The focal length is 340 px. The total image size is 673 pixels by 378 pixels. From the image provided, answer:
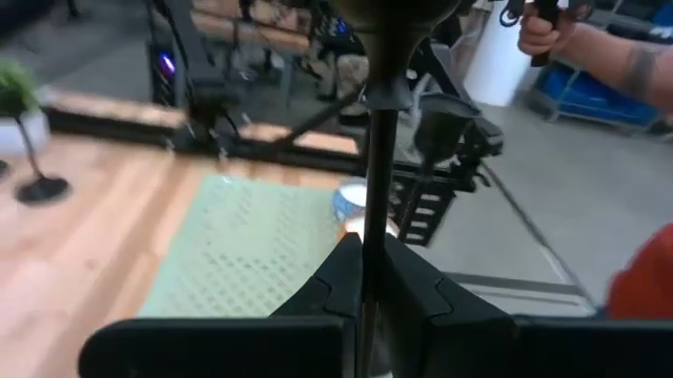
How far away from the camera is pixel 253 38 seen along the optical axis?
1772mm

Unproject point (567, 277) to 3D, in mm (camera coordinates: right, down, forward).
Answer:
(1267, 477, 1870)

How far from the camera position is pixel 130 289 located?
1.483ft

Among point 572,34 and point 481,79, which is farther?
point 481,79

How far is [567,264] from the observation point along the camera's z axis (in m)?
1.944

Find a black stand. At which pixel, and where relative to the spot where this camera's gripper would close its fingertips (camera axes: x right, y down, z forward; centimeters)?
[375, 158], offset (-0.1, -2.7, -2.5)

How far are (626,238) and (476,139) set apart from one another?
2299mm

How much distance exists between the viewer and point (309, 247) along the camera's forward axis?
598mm

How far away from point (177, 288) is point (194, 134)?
0.374m

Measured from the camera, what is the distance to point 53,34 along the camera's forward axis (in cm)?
343.9

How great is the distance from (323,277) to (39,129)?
80.0 cm

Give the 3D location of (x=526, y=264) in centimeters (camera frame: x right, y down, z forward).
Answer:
(106.6, 41.1, 192.3)

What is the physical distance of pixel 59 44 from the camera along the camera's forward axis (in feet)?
10.671

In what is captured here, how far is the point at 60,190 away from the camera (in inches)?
22.36

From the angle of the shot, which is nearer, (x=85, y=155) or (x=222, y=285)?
(x=222, y=285)

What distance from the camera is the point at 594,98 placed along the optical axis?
12.196ft

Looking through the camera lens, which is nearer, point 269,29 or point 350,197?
point 350,197

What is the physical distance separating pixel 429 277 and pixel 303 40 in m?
1.939
